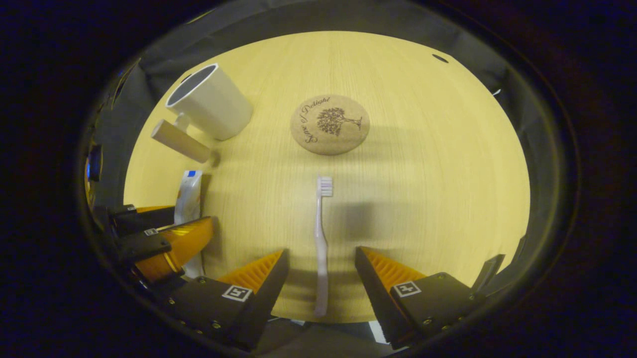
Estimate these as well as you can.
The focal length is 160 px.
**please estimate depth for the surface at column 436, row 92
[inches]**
Roughly 6.5 inches

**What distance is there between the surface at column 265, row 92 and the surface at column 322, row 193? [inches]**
Roughly 6.9 inches

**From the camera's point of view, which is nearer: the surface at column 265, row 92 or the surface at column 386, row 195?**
The surface at column 386, row 195

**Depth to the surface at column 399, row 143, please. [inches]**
Roughly 5.9 inches

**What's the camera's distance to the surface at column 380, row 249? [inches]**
Roughly 5.2 inches

